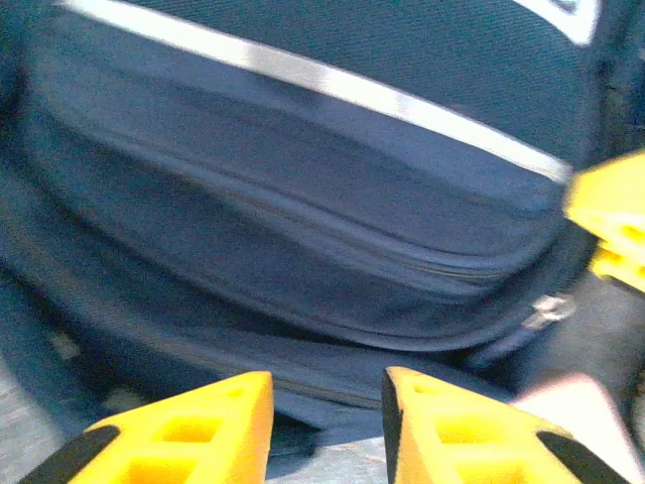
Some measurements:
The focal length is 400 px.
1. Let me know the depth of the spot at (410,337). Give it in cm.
16.1 centimeters.
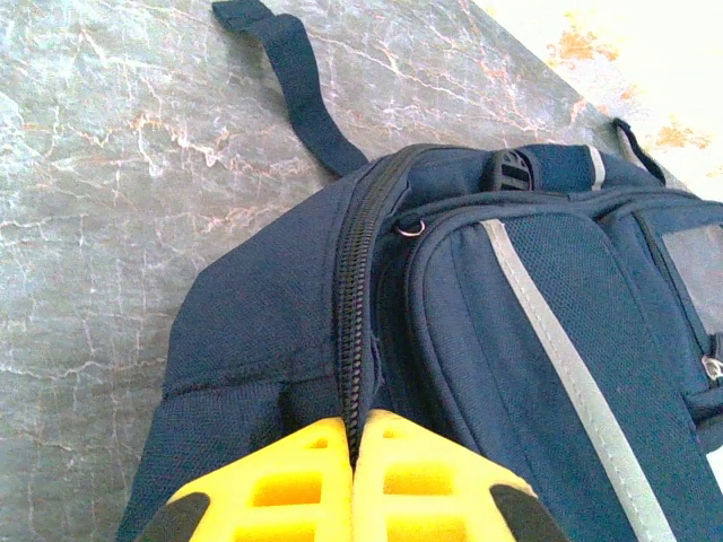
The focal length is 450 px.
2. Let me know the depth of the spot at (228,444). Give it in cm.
10.8 centimeters.
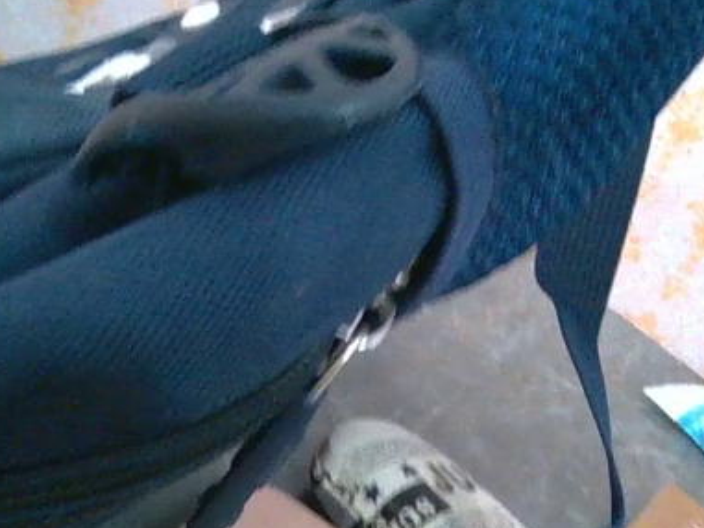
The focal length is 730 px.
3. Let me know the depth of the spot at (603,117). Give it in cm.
9.3 centimeters.
